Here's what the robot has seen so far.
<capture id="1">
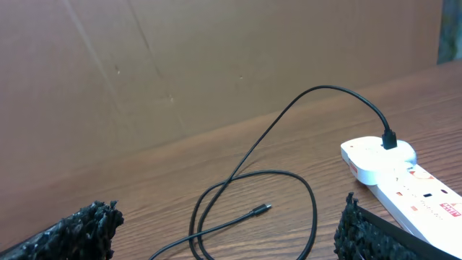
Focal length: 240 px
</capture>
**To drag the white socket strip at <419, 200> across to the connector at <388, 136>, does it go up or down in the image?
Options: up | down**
up

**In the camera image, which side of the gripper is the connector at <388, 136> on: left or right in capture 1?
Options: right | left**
right

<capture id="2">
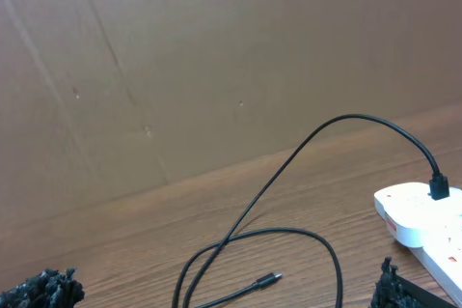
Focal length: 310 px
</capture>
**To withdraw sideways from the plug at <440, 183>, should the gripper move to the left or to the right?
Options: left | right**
left

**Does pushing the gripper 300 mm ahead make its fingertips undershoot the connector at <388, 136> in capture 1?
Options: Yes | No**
No

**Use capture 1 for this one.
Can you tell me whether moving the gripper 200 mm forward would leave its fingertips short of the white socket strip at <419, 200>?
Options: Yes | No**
No

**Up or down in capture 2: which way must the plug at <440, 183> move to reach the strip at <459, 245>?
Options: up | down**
down

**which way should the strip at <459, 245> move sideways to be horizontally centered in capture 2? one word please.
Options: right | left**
left

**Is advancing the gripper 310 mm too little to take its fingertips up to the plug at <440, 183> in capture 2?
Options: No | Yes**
No

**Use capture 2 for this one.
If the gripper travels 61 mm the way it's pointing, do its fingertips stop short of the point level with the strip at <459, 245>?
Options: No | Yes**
Yes

